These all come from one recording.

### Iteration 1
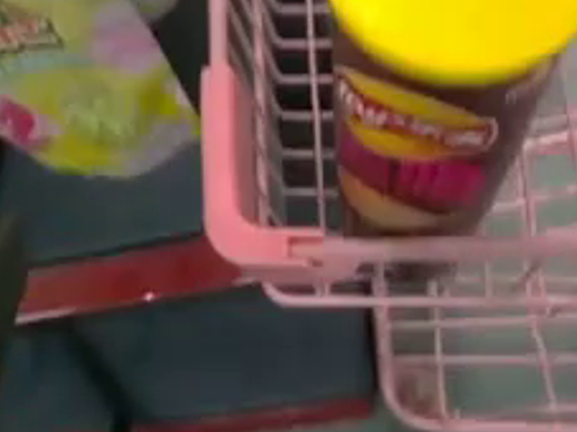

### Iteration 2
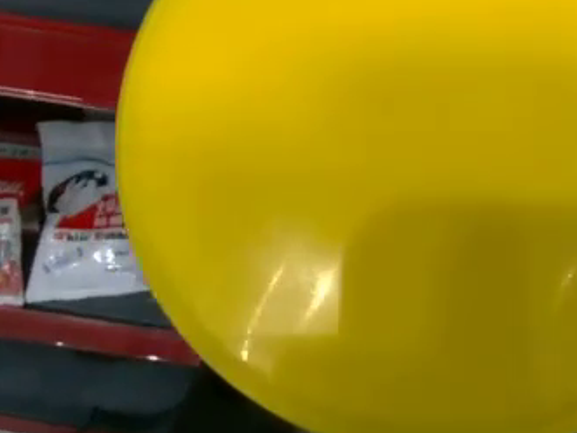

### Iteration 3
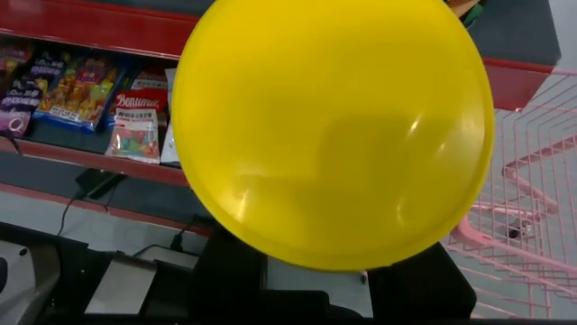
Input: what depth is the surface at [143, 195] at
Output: 107.3 cm
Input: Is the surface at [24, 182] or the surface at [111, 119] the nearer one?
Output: the surface at [111, 119]
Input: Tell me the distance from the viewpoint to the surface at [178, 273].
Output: 29.4 cm
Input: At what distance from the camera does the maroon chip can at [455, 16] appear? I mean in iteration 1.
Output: 18.8 cm
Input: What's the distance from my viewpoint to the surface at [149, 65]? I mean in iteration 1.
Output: 47.2 cm
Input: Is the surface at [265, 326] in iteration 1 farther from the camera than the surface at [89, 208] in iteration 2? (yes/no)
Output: yes
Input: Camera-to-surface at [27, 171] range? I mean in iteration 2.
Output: 71.1 cm
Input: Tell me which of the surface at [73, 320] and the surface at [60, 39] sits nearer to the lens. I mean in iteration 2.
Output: the surface at [60, 39]
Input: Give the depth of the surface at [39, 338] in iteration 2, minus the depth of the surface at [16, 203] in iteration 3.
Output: -42.8 cm
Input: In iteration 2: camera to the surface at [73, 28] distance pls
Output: 27.7 cm
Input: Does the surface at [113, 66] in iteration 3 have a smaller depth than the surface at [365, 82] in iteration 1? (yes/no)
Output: no
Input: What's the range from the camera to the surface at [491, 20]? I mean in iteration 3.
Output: 23.8 cm
